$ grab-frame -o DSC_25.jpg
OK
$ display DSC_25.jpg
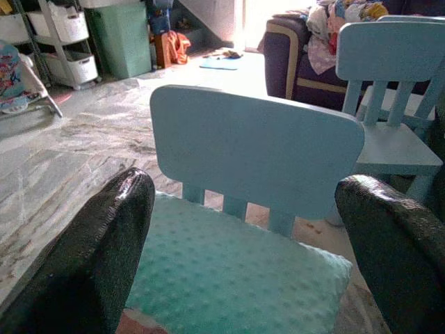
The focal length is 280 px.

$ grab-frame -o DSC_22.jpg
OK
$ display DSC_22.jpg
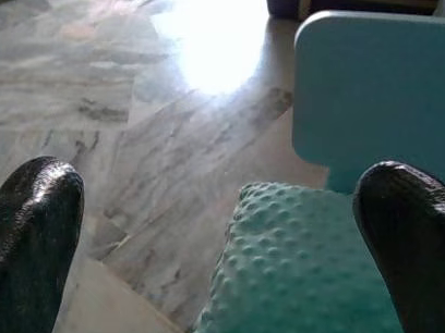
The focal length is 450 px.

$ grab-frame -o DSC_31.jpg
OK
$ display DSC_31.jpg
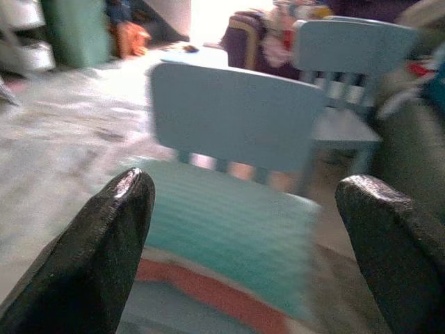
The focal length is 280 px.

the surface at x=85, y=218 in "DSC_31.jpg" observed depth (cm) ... 6.9
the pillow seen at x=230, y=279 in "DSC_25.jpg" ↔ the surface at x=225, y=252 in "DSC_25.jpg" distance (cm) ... 4.4
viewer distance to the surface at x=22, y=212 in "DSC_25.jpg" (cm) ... 119.0
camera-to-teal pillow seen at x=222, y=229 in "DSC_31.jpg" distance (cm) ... 47.6
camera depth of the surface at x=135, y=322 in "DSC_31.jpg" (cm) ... 54.5
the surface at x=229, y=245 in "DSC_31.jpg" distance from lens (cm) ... 46.4
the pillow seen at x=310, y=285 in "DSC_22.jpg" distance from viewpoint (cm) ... 46.2
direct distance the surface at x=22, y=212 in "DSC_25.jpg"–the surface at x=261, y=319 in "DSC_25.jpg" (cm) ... 121.8
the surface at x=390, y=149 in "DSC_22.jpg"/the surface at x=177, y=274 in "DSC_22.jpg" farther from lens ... surface at x=177, y=274 in "DSC_22.jpg"
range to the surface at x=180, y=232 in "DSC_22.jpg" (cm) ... 111.9
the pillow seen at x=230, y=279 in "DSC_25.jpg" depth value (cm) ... 39.7
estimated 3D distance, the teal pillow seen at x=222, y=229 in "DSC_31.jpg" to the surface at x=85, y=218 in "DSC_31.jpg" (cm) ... 42.1
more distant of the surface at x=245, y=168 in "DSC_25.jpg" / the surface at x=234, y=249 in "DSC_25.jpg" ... surface at x=245, y=168 in "DSC_25.jpg"
